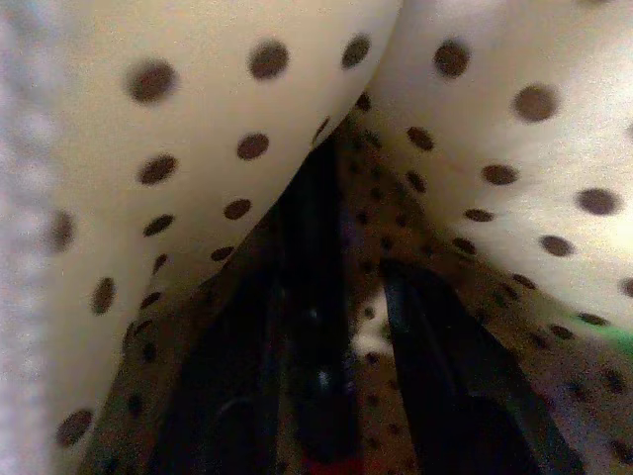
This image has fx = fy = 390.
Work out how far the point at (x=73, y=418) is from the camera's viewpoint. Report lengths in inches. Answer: It's 2.1 in away.
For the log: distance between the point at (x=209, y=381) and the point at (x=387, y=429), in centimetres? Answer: It comes to 6.4 cm.
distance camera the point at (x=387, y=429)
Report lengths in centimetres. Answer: 10.5 cm, roughly.
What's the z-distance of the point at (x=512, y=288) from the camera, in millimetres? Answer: Somewhere near 79 mm.
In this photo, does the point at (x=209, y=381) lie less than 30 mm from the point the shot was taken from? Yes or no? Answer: no
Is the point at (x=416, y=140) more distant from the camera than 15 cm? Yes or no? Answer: no
